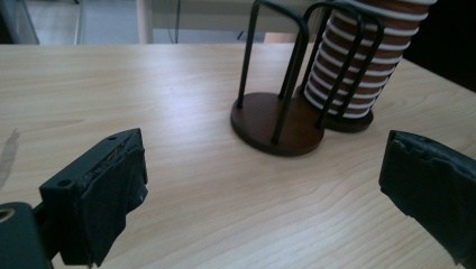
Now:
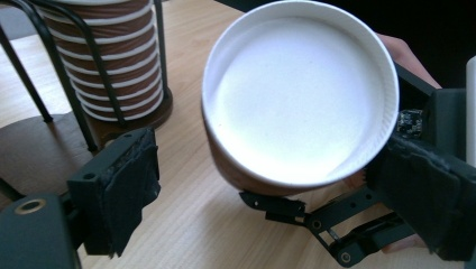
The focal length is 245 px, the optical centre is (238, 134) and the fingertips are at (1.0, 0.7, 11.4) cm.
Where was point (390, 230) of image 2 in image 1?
out of view
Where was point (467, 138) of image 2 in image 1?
out of view
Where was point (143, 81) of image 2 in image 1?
[366, 88]
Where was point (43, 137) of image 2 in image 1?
[271, 107]
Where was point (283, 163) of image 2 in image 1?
out of view
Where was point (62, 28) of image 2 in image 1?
[339, 23]
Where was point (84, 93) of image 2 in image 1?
[315, 76]
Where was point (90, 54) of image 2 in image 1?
[348, 49]
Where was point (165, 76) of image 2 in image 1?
[378, 95]
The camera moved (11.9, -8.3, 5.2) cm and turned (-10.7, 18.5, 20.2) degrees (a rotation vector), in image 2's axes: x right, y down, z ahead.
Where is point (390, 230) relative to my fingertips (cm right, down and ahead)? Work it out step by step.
Match in image 1: out of view, so can't triangulate
Estimated depth ≈ 12.9 cm
Right of the camera = (x − centre x) × depth / focal length = (390 − 238) × 12.9 / 245 = 8.0 cm
Down from the camera = (y − centre y) × depth / focal length = (230 − 134) × 12.9 / 245 = 5.1 cm
Offset = (right, down, depth) − fingertips = (8.0, 5.1, 12.9) − (1.0, 0.7, 11.4) = (7.0, 4.4, 1.5) cm
Between the fingers? no
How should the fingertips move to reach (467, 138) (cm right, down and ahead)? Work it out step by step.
Match in image 1: out of view, so can't triangulate
Estimated depth ≈ 10.6 cm
Right of the camera ≈ 10.1 cm
Down from the camera ≈ 0.2 cm
Offset = (right, down, depth) − fingertips = (10.1, 0.2, 10.6) − (1.0, 0.7, 11.4) = (9.1, -0.5, -0.8) cm
Between the fingers? no
